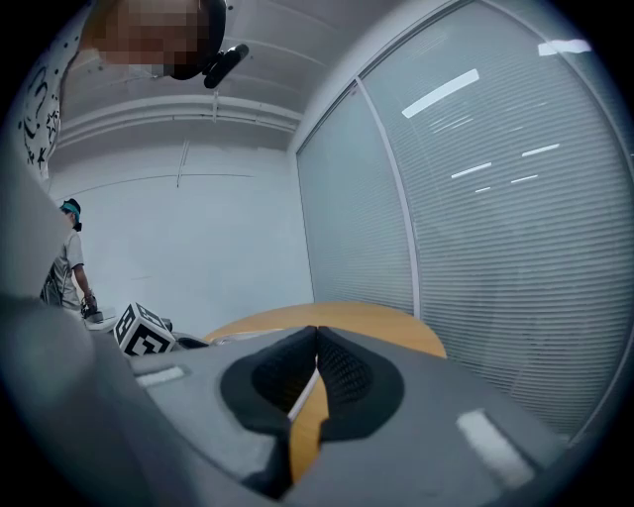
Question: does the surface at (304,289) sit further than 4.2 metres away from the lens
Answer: No.

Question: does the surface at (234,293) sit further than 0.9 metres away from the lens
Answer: Yes.

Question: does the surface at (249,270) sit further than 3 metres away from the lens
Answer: No.

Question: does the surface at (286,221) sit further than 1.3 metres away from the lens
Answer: Yes.

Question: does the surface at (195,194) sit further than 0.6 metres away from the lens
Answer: Yes.

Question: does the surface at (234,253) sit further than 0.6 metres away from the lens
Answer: Yes.

